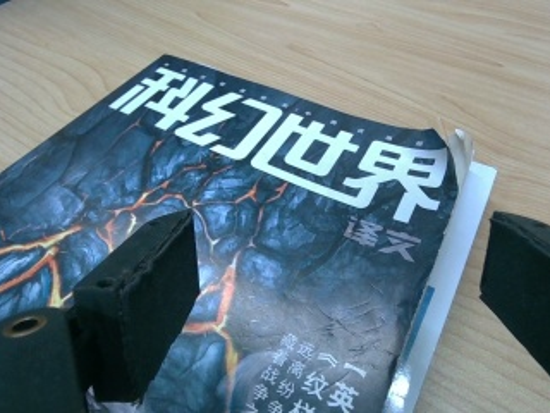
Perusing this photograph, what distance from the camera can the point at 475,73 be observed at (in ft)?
0.794

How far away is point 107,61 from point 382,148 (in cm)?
21.0

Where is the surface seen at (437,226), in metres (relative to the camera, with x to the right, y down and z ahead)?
(0.061, 0.007, 0.135)

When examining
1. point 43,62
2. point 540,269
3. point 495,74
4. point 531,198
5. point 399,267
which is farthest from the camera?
point 43,62

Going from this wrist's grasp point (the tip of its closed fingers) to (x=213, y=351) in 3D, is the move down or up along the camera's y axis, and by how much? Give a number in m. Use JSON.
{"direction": "down", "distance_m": 0.038}

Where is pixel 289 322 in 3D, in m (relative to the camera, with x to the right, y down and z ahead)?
(0.005, 0.039, 0.124)

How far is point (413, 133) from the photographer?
6.60 inches

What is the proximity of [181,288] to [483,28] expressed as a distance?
1.003 feet

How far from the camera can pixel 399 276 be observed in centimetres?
12.7

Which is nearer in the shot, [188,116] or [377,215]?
[377,215]

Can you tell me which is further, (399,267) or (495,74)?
(495,74)

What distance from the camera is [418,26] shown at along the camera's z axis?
0.281 meters

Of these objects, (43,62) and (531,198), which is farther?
(43,62)

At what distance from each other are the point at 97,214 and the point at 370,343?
117mm

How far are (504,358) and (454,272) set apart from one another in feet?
0.124

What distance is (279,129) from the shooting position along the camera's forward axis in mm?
182

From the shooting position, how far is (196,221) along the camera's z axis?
0.500ft

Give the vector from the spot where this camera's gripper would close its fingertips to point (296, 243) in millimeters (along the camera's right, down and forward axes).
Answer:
(-10, 6, 31)

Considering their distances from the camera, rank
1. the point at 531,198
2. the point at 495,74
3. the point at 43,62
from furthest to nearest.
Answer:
the point at 43,62
the point at 495,74
the point at 531,198

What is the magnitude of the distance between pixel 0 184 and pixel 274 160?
0.387ft

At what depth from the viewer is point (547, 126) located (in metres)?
0.208

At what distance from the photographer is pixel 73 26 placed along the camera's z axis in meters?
0.303

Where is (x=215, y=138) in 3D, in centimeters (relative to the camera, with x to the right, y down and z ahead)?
(-2.8, -3.2, 18.0)

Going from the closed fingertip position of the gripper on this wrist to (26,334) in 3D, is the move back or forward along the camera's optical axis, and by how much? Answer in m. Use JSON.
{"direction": "back", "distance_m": 0.049}

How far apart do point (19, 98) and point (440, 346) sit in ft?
0.917

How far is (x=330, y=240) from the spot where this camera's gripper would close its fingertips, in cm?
3.1

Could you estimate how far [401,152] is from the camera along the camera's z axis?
163 millimetres
